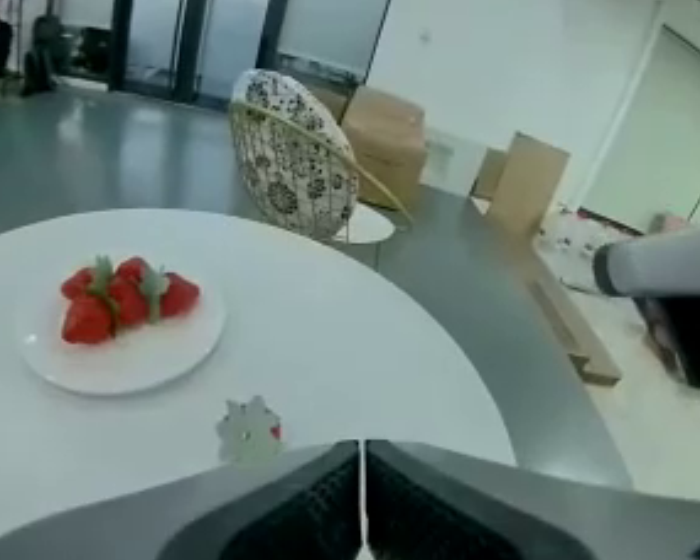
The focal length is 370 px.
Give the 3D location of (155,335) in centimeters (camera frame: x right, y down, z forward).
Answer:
(-13.9, 4.1, 25.0)

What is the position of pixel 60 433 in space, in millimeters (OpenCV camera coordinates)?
(-164, 89, 174)

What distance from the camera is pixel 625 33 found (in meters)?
2.473

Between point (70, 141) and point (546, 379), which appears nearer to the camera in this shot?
point (546, 379)

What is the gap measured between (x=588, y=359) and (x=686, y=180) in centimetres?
313.2

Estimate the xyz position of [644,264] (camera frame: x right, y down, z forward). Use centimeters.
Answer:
(12.3, -0.5, 13.1)

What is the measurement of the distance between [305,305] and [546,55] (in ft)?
11.497

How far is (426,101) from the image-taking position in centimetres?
297.1

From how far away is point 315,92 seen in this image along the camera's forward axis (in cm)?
276.2

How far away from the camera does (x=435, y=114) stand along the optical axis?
9.893 feet

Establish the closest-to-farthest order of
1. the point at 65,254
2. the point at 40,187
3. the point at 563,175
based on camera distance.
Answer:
the point at 65,254 → the point at 40,187 → the point at 563,175

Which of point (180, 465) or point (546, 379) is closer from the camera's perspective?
point (180, 465)

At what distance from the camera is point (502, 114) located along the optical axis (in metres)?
2.974

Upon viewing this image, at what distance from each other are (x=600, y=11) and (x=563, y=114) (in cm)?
100.3

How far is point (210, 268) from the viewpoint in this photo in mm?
339

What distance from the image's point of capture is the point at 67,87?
3.012 m

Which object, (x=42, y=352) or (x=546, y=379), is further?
(x=546, y=379)

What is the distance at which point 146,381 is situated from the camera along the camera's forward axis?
0.215 m

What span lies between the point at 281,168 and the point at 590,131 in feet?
11.472

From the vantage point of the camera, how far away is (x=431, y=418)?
0.267 metres

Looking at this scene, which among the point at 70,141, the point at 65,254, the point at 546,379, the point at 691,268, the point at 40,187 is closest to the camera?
the point at 691,268

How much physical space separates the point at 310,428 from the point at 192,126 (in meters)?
3.387

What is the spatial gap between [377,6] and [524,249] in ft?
8.191
